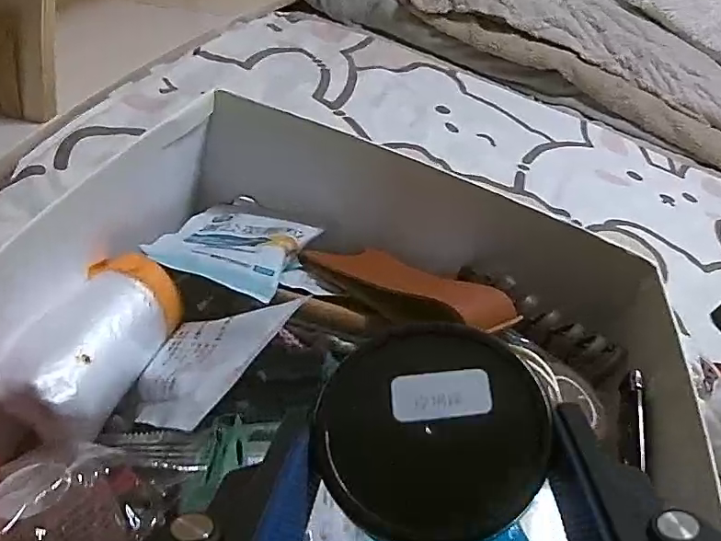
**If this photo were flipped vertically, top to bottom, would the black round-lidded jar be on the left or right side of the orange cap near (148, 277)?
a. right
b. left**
a

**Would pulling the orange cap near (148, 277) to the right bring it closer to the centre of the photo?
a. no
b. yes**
b

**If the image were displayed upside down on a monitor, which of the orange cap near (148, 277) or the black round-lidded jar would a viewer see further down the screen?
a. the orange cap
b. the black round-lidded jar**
a

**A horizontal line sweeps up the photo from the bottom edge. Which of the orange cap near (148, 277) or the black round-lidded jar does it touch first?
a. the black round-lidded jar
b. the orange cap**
a

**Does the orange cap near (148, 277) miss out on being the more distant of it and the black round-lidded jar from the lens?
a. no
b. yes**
a

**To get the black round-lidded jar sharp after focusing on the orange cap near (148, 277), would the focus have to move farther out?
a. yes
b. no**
b

